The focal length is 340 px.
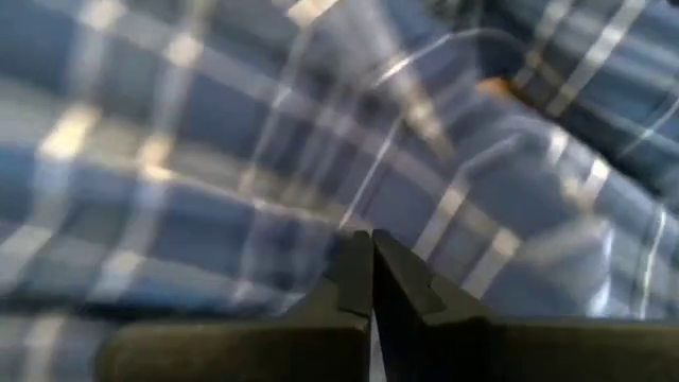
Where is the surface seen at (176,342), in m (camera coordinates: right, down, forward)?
(-0.017, 0.015, 0.035)

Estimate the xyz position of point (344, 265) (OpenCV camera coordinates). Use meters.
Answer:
(0.001, 0.017, 0.077)

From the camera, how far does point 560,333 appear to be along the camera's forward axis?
0.113ft

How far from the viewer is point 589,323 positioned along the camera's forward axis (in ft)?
0.116

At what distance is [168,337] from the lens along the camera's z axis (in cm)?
3.5

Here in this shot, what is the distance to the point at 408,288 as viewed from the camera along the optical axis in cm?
6.9

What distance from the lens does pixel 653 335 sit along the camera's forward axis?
0.034m

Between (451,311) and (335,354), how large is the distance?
0.031m

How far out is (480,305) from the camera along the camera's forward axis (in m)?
0.063

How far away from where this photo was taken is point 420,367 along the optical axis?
0.209 ft

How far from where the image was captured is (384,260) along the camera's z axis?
8.3 cm

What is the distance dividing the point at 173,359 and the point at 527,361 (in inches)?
1.46

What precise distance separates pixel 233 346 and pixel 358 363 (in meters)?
0.013
